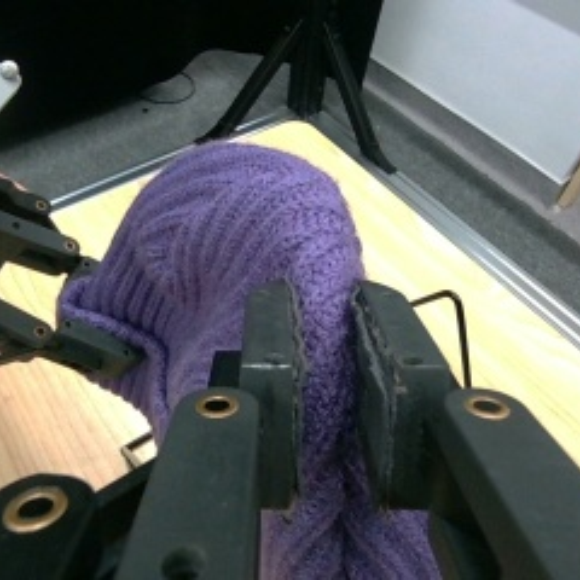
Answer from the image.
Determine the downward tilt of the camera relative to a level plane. About 52 degrees.
